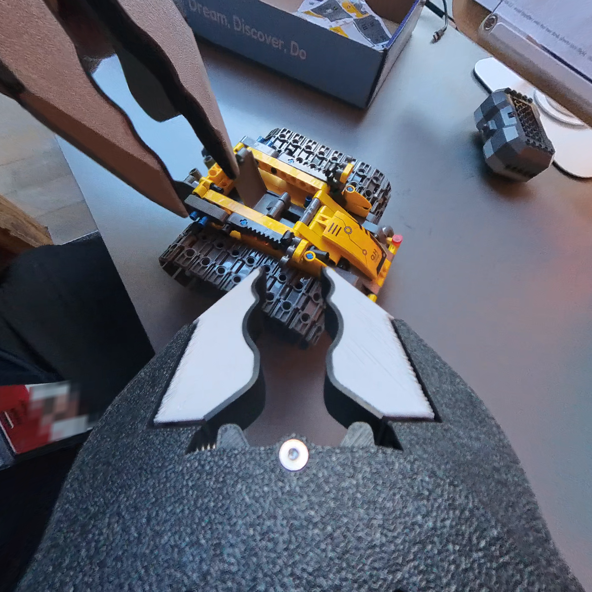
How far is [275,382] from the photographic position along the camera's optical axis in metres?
0.18

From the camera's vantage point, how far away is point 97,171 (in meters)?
0.24

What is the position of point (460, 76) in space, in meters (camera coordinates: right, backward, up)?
(0.234, -0.353, 0.312)

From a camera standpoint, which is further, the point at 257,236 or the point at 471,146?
the point at 471,146

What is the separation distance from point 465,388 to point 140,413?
0.09 meters

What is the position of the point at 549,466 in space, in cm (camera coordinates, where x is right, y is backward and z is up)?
(18.4, -18.1, -12.4)

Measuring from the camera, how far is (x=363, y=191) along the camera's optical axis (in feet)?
0.58

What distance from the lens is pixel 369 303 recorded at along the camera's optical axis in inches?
4.09

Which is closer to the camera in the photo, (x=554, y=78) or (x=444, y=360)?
(x=444, y=360)

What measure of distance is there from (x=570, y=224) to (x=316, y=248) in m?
0.31

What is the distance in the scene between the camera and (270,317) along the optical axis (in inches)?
5.87

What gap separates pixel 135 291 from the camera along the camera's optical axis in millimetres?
199

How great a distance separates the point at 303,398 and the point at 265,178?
0.17 meters

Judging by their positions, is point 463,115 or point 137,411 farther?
point 463,115

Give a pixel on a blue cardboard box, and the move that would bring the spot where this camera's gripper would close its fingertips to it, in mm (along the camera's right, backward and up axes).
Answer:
(288,54), offset (-8, -130, 261)

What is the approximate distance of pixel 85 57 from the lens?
0.427ft

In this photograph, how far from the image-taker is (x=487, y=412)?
6.4 centimetres

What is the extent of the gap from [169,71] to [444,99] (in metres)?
0.37
